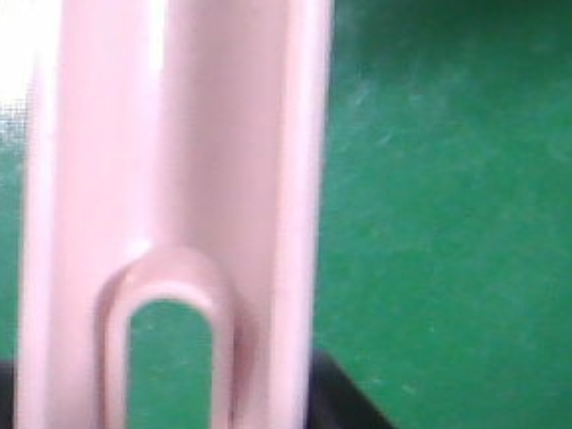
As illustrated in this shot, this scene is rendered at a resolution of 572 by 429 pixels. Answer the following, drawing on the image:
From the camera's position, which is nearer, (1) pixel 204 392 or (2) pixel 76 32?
(2) pixel 76 32

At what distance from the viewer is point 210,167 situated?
4.63 inches

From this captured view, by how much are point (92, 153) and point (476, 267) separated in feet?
0.42

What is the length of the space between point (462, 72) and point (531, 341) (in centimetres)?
6.7

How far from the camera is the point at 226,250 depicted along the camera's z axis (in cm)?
11.8

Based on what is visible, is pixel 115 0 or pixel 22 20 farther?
pixel 22 20

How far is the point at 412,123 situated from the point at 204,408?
0.08 metres

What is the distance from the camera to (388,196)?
216 millimetres

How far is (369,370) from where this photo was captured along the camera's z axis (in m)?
0.24

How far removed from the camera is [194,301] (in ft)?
0.39

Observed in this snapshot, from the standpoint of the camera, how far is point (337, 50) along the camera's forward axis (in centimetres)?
20.0

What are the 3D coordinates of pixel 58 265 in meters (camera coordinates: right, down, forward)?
(-0.024, 0.006, 0.104)

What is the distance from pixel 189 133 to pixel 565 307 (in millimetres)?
133

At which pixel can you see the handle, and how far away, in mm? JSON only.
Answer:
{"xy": [181, 101], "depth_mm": 118}

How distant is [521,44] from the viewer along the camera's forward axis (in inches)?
7.79

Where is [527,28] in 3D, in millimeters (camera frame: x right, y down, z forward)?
(46, -36, 197)

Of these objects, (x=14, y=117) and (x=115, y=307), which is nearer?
(x=115, y=307)

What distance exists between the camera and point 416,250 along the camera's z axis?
22.1cm
